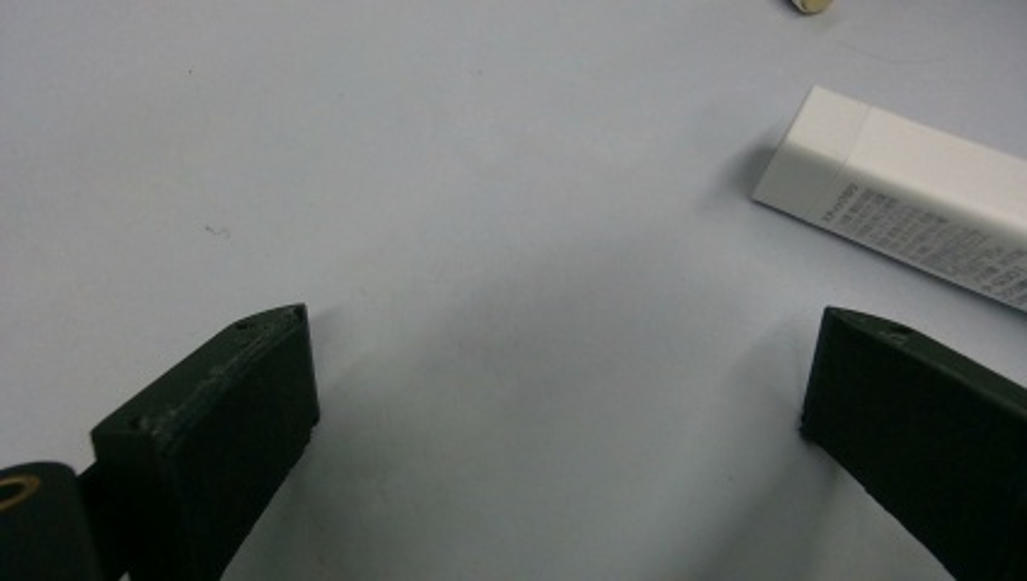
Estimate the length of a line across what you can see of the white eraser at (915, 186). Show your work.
Actual size ≈ 2.5 cm
Endpoints: (888, 255), (938, 132)
Size in the image = √((938 - 888)² + (255 - 132)²) = 133 px
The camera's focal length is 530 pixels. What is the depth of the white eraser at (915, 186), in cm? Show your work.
Distance from the camera = focal length · actual size / size in the image = 530 · 2.5 / 133 = 10.0 cm
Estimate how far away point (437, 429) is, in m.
0.099
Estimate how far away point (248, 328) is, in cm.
7.7
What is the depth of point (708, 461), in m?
0.096
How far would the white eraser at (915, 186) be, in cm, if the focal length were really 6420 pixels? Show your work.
Distance from the camera = focal length · actual size / size in the image = 6420 · 2.5 / 133 = 120.7 cm
